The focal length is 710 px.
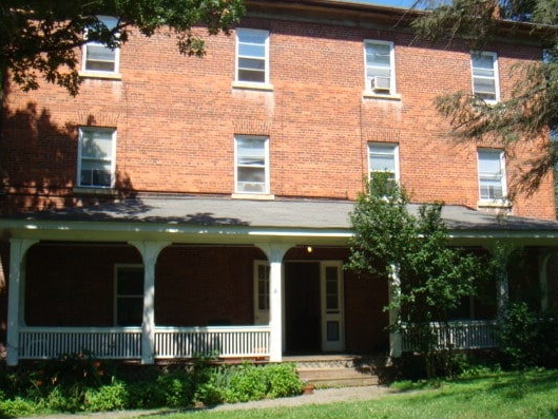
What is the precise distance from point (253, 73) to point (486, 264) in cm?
794

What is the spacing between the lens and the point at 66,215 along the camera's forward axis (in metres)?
14.2

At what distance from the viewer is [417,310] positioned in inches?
592

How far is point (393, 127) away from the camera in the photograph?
19.4 meters

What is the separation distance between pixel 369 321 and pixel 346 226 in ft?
13.0

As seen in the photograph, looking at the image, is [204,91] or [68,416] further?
[204,91]

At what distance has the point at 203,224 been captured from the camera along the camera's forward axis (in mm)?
14278

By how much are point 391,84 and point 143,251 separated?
9068 millimetres

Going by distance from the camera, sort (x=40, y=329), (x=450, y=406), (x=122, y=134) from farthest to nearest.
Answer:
(x=122, y=134) > (x=40, y=329) > (x=450, y=406)

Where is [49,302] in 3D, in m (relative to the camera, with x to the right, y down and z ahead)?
(-5.39, 2.17, 16.68)

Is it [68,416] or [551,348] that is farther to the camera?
[551,348]

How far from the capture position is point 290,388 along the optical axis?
14.0 m

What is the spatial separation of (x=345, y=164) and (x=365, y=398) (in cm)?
747

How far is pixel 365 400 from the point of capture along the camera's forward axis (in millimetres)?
12673

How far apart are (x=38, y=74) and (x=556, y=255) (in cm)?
1502

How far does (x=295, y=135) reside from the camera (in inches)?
740

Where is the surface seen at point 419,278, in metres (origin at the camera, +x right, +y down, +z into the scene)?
(2.88, 1.41, 14.53)

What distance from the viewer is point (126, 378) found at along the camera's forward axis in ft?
46.3

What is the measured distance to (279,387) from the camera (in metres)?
13.9

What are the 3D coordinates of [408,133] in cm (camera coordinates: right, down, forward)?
(360, -210, 1955)

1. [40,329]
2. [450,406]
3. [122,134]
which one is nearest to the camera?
[450,406]

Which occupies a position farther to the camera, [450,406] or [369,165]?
[369,165]

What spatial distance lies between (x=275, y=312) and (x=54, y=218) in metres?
4.88
